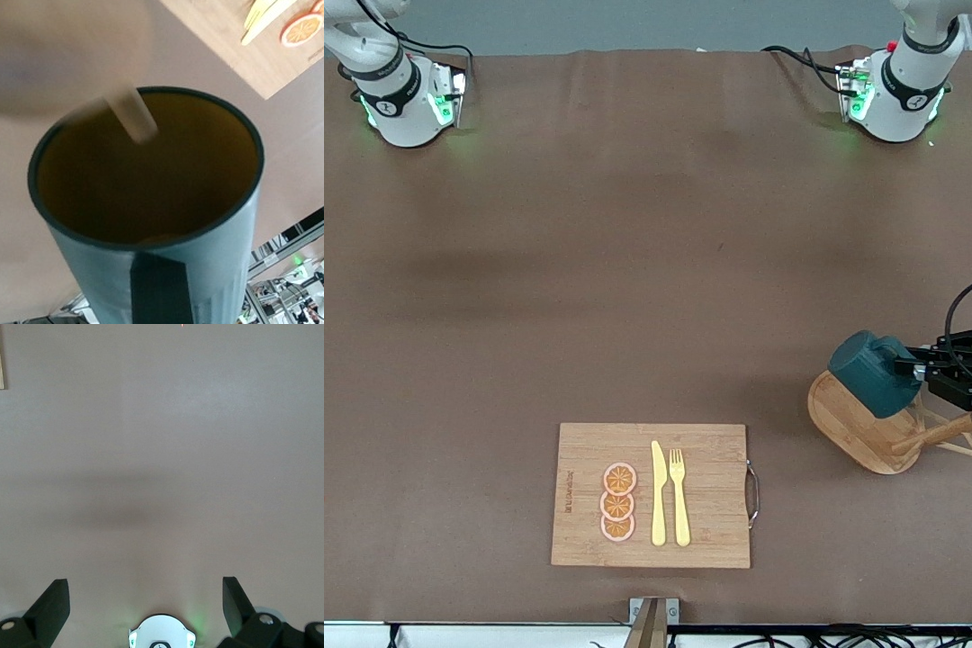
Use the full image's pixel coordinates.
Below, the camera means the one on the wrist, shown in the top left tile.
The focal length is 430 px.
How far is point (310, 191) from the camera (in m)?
1.371
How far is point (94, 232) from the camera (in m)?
0.189
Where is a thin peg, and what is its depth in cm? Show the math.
Position in the image: (131, 114)
Edge pixels: (120, 124), (148, 107)
Span in pixels = √((148 - 120)² + (124 - 107)²) = 33 px
Real span ≈ 1.3 cm
Depth = focal length × real span / span in pixels = 430 × 1.3 / 33 = 16.9 cm
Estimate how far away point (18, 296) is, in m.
0.952
